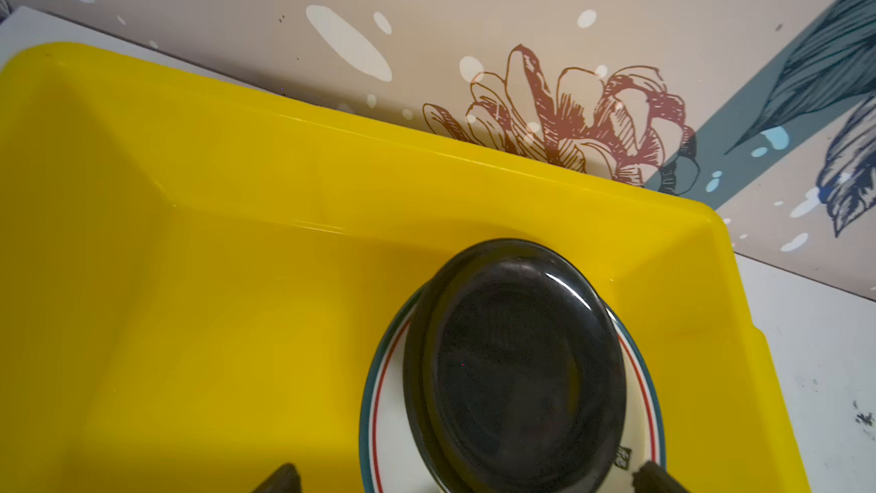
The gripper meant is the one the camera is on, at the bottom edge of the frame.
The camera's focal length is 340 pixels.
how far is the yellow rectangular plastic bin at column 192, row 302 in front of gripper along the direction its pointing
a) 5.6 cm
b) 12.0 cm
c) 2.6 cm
b) 12.0 cm
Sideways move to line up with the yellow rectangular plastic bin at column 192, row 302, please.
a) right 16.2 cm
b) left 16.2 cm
b) left 16.2 cm
